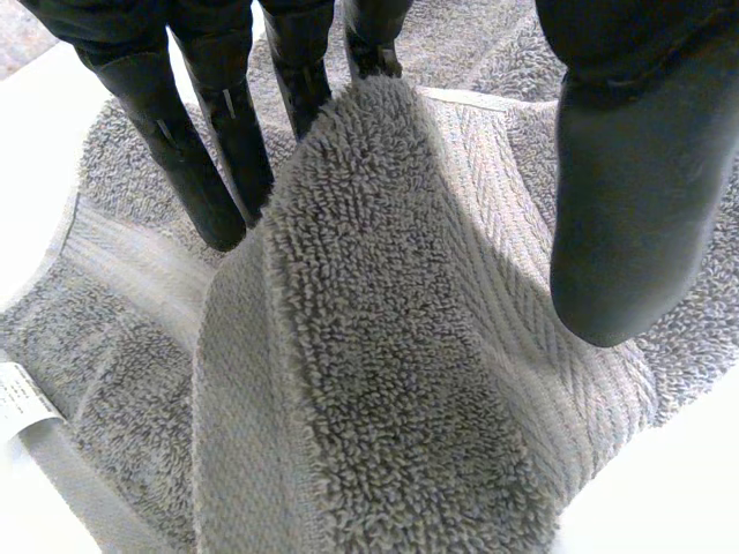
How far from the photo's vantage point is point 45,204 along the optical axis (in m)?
0.350

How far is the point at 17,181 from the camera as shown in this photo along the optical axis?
0.378 m

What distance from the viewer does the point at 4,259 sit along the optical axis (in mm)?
327

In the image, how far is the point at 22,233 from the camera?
338 mm

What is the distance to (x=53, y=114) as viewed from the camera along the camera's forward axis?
0.421 m

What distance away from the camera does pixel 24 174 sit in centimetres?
38.1

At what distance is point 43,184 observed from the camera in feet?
1.201

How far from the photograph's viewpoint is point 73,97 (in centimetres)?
42.7
